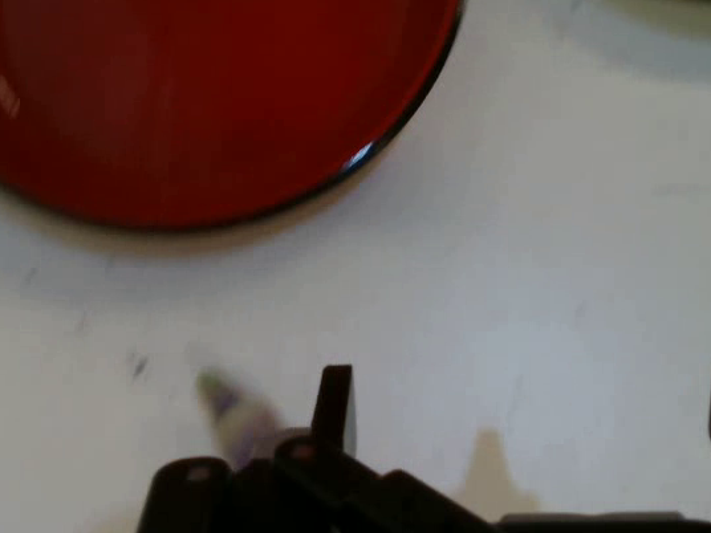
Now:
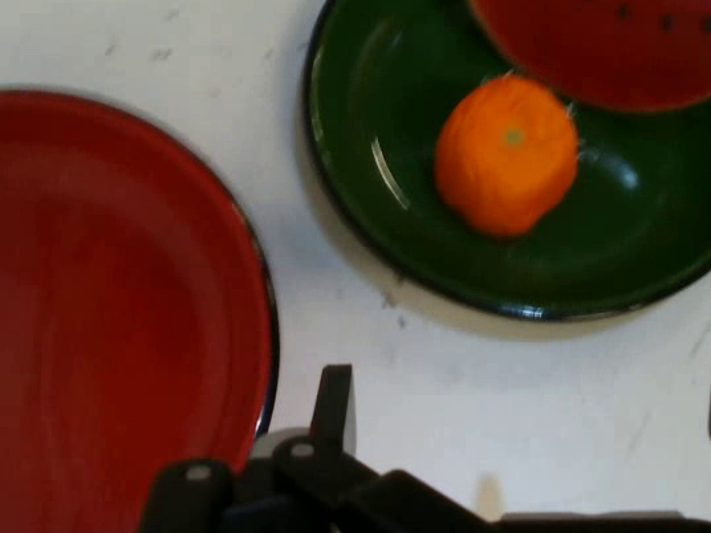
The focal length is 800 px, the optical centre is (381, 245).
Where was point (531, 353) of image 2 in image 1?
[700, 48]
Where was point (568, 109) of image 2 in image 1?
out of view
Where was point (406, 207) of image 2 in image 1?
out of view
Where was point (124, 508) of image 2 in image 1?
[300, 118]
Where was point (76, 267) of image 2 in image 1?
out of view
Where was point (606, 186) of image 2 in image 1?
out of view
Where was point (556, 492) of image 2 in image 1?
[705, 171]
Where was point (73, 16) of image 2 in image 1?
out of view
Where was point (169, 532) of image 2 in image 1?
on the gripper
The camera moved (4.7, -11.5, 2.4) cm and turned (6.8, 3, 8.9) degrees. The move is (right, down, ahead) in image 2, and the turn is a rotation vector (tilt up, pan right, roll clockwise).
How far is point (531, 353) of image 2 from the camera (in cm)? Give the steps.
In image 1: (700, 48)
Lens distortion: small
Corrected for the turn = (700, 48) rotated by (-6.8, -3, -8.9) degrees = (620, 107)
Disparity in y = 107 - 353 = -246 px
Pixels from centre = 107 - 245 = -138 px
Depth = (focal length * move down - pixels from centre * move ahead) / disparity = (800 * (-11.5) - (-138) * 2.4) / (-246) = (-9200 - (-331.2)) / (-246) = -8868.8 / (-246) = 36.1 cm
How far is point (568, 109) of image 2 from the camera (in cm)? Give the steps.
In image 1: out of view, so can't triangulate
Depth ~ 40.8 cm
